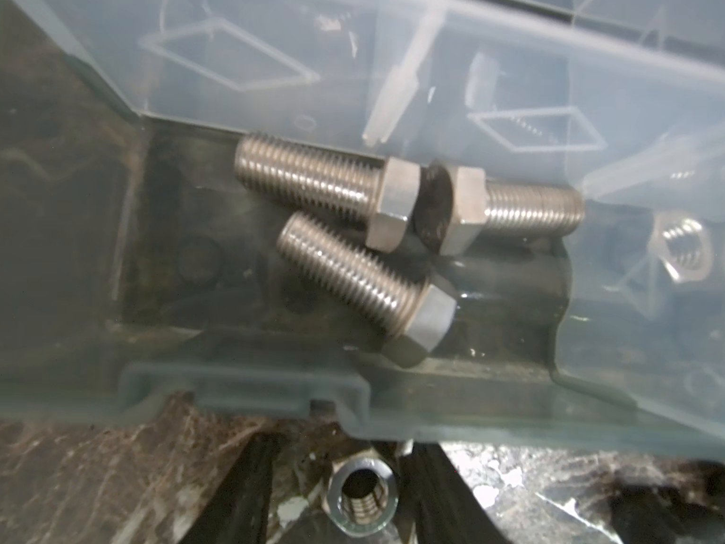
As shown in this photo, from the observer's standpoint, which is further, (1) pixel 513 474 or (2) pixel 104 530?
(1) pixel 513 474

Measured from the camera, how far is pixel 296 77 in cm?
6.8

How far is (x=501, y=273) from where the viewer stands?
0.113 meters

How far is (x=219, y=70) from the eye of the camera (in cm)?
6.7

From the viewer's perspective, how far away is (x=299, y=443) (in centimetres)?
10.0

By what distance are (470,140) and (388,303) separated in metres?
0.045

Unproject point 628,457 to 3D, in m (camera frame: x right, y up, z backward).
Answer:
(0.095, -0.063, -0.122)

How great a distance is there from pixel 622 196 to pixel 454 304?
2.30 inches

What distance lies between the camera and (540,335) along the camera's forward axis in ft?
0.378

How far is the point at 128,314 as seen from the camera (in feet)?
0.292

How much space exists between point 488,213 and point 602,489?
0.104 m

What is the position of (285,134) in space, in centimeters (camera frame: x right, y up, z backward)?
(-2.3, 3.8, -9.3)

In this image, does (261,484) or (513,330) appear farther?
(513,330)

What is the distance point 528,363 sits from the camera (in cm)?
11.4

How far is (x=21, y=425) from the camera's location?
8.5 centimetres

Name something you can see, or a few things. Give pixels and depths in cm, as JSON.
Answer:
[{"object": "silver hex nut", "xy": [362, 494], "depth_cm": 10.1}]

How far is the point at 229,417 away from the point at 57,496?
0.051 metres

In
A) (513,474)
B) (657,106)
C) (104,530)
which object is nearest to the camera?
(657,106)
